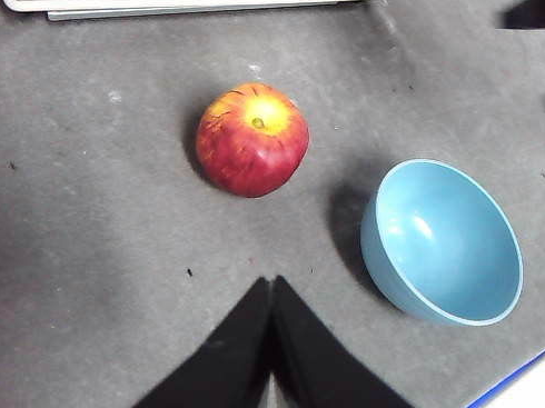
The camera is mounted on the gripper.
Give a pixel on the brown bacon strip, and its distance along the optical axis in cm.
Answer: brown bacon strip not visible
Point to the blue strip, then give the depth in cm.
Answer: (492,394), 37 centimeters
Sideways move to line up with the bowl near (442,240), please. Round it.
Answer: right 13 centimeters
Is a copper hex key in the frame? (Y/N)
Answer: N
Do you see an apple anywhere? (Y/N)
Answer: Y
